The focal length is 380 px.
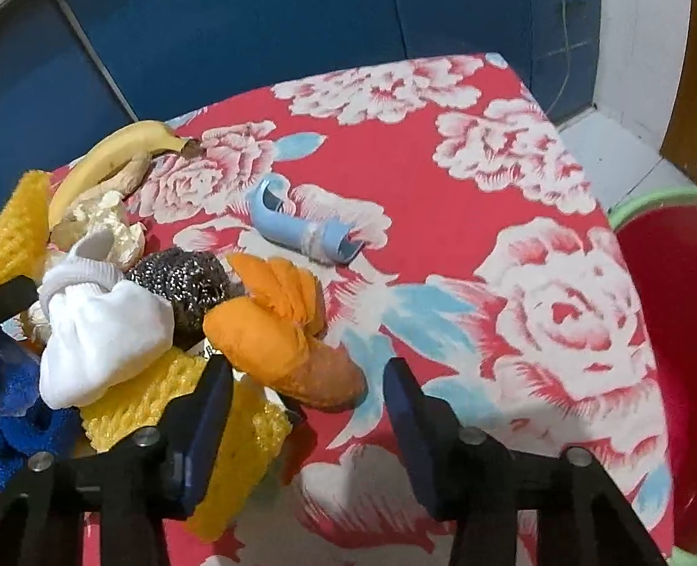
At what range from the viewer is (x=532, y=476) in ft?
0.230

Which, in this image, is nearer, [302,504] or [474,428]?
[474,428]

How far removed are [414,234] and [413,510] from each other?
4.90 inches

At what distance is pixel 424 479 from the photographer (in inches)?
2.96

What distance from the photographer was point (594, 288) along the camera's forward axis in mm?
143

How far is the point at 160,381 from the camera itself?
120mm

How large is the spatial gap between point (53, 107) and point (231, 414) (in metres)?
0.532

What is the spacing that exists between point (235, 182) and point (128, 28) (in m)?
0.357

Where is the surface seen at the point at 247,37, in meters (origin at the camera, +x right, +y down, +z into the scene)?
(-0.138, -0.356, 0.443)

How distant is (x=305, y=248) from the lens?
17.8 centimetres

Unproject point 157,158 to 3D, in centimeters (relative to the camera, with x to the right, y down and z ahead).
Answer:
(-16.7, -11.0, 28.7)

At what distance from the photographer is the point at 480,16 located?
58.1cm

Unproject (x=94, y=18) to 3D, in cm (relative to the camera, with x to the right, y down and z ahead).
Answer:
(-31.9, -34.5, 30.8)

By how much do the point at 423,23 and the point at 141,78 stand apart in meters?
0.486

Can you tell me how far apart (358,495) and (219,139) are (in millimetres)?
274

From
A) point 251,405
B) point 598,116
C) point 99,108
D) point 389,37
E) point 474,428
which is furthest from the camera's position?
point 598,116

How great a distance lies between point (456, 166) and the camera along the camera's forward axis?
0.662 feet

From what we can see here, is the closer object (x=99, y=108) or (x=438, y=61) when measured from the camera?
(x=438, y=61)

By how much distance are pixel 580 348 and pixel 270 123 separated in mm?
259

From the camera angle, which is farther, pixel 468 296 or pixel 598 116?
pixel 598 116

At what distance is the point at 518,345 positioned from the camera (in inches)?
5.48

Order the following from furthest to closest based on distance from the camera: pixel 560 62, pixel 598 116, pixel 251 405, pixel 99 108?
pixel 598 116, pixel 560 62, pixel 99 108, pixel 251 405

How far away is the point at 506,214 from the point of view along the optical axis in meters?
0.176
